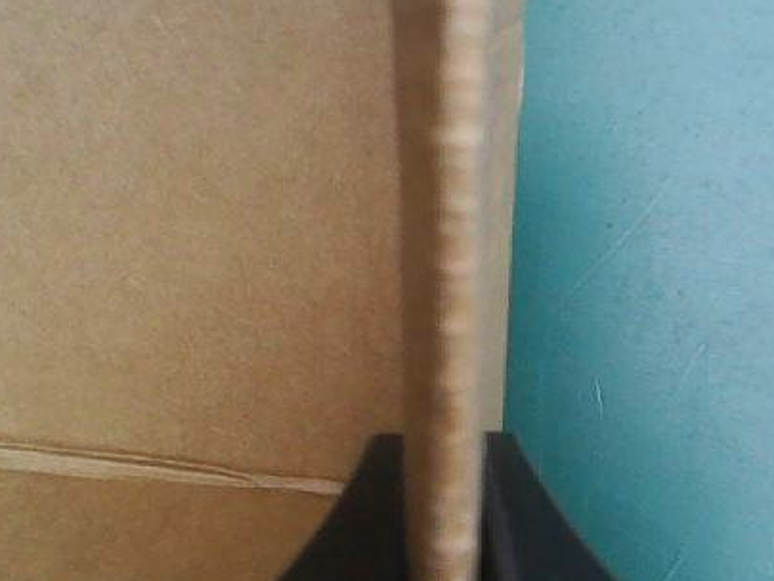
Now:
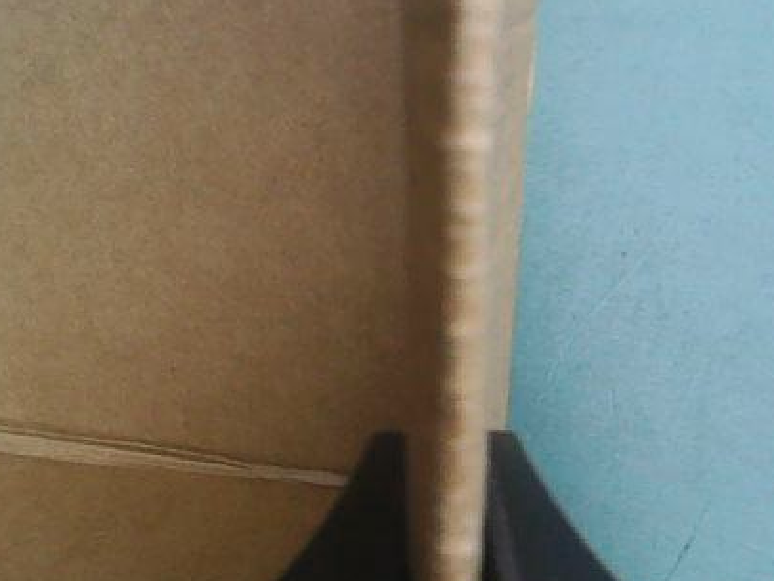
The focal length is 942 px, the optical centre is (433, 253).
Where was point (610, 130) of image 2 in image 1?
[597, 88]
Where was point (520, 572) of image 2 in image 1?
on the gripper
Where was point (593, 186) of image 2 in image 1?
[576, 150]
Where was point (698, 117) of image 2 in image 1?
[699, 69]
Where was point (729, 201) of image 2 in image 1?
[733, 164]
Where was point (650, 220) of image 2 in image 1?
[641, 188]
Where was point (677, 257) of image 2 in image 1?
[671, 229]
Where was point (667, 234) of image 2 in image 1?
[661, 203]
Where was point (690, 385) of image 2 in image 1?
[684, 375]
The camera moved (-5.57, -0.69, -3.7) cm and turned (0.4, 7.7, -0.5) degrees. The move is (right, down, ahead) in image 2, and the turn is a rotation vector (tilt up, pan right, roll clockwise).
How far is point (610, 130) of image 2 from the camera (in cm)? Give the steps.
In image 1: (597, 88)
Lens distortion: small
Corrected for the turn = (597, 88) rotated by (-0.4, -7.7, 0.5) degrees = (470, 98)
Disparity in x = 470 − 610 = -140 px
Pixels from centre = 470 − 433 = 37 px
Depth = (focal length × move right − pixels from centre × move ahead) ÷ disparity = (942 × (-5.57) − 37 × (-3.7)) ÷ (-140) = (-5246.94 − (-136.9)) ÷ (-140) = -5110.04 ÷ (-140) = 36.5 cm
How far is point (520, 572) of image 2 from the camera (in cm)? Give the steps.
In image 1: it moves with the camera, so can't triangulate
Depth by eye ≈ 8.7 cm
